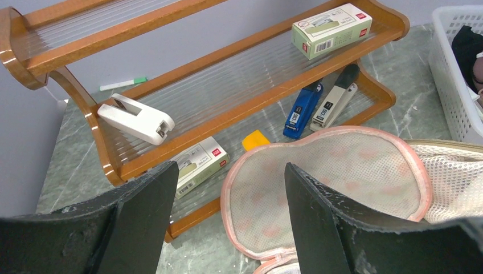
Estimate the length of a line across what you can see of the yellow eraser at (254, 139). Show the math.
Actual span ≈ 4.3 cm
Edge pixels: (242, 143), (264, 136)
Apparent span = sqrt((264 - 242)^2 + (143 - 136)^2) = 23 px
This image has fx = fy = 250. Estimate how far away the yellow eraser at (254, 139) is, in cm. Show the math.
Depth = focal length * actual span / apparent span = 250 * 4.3 / 23 = 46.7 cm
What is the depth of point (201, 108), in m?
0.348
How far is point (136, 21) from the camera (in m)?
0.224
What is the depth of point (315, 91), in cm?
47.4
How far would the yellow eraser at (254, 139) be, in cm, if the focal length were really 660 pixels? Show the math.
Depth = focal length * actual span / apparent span = 660 * 4.3 / 23 = 123.4 cm
